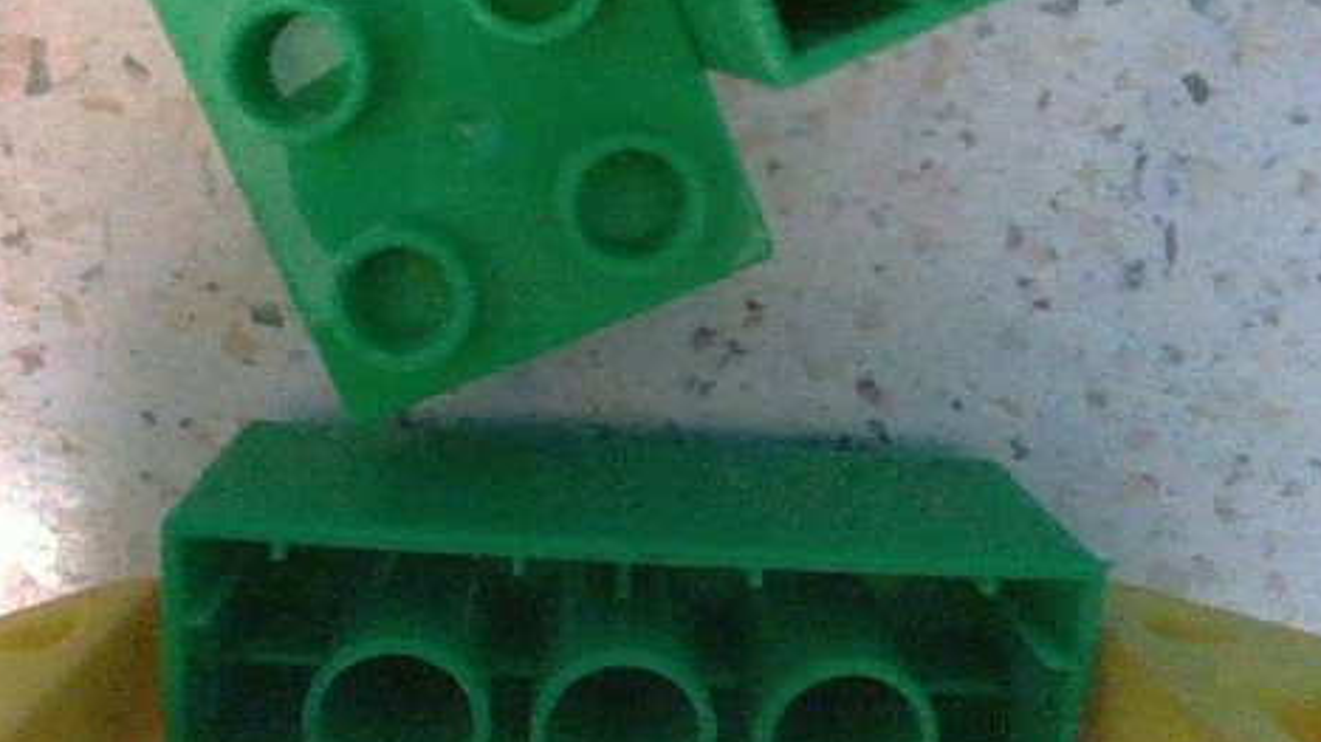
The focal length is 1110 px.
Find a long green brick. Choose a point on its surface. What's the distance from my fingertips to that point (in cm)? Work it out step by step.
Where the fingertips would meet: pixel (602, 636), depth ≈ 9.3 cm
Long green brick: pixel (625, 526), depth ≈ 7.7 cm
Forward = object depth - fingertip depth = 7.7 - 9.3 = -1.6 cm
Right of the fingertips ≈ 0.1 cm
Down from the fingertips ≈ -1.4 cm
Straight-line distance = √(forward² + right² + down²) = √((-1.6)² + 0.1² + (-1.4)²) = 2.1 cm
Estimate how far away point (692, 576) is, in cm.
9.1
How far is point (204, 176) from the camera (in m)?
0.092
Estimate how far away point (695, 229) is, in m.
0.070
